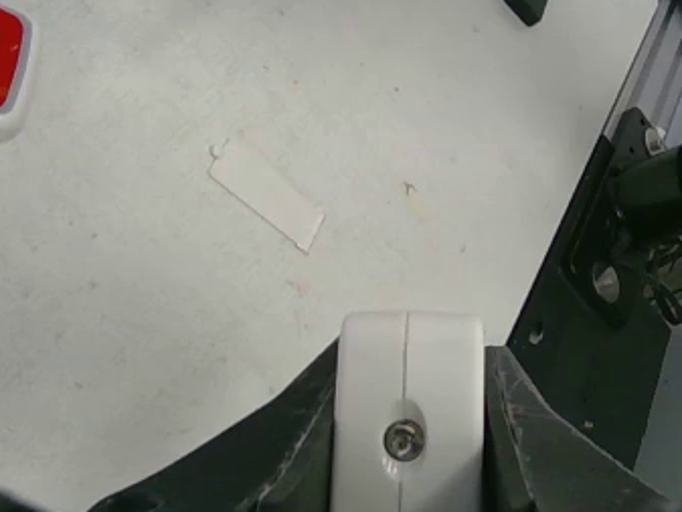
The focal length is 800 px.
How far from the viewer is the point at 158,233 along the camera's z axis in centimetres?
35.1

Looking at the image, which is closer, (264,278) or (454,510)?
(454,510)

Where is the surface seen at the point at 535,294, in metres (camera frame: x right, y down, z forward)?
(0.124, 0.024, 0.495)

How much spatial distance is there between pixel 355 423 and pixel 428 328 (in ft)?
0.051

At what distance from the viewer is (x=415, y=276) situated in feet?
1.430

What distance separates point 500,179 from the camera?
50.5 cm

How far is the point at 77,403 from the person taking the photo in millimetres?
312

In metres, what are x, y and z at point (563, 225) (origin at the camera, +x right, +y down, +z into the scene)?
(0.153, -0.021, 0.533)

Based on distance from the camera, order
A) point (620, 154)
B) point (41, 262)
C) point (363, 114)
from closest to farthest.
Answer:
point (41, 262)
point (363, 114)
point (620, 154)

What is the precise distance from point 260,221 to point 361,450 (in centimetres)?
28.9

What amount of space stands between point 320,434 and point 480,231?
0.390 m

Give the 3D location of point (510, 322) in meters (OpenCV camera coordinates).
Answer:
(0.103, 0.040, 0.473)

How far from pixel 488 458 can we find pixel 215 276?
27.1cm

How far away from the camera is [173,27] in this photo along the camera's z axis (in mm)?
384

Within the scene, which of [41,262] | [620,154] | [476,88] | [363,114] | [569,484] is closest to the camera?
[569,484]

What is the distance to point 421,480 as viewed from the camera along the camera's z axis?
9.5 cm

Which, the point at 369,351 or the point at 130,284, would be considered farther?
the point at 130,284

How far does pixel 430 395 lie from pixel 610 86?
23.03 inches

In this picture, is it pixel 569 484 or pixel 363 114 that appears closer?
pixel 569 484

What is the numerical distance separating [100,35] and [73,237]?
0.093m

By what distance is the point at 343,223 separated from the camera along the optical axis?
1.359 ft

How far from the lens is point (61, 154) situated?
0.335m

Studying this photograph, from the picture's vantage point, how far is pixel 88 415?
1.026 ft
